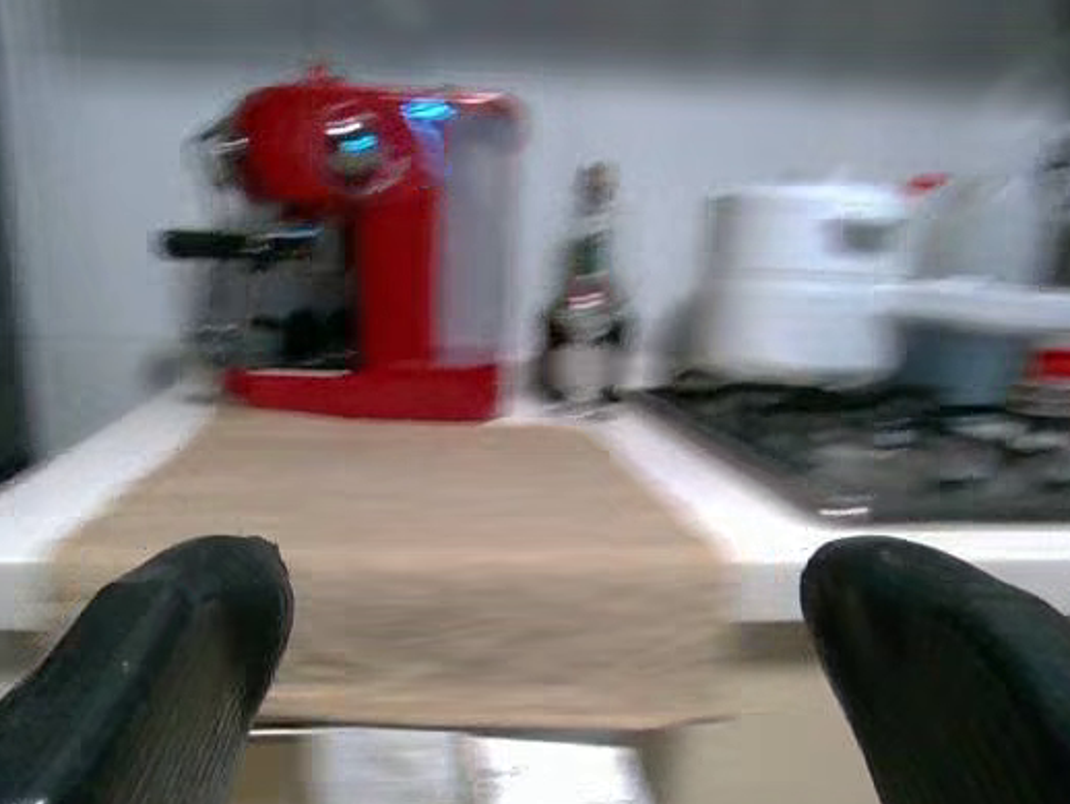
Looking at the white pot at (773,230), how wide is it? (in cm) Number only.
7.9
longest dimension the white pot at (773,230)
(in cm) Number only.
17.2
Could you check which is nearer to the camera, the red appliance at (405,168) or the beige cloth at (488,575)?
beige cloth
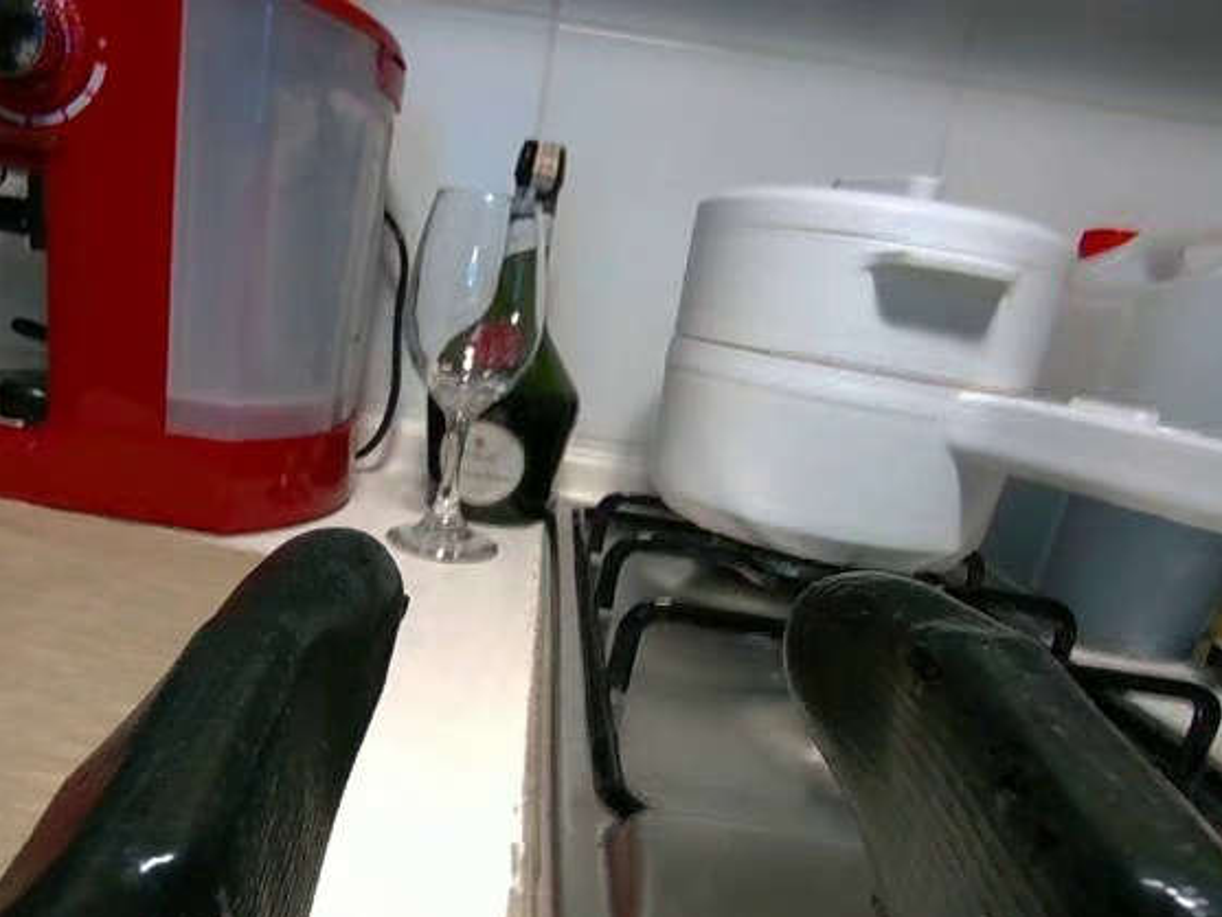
Could you check which is nearer to the camera, the beige cloth at (29,624) or the white pot at (858,279)?
beige cloth
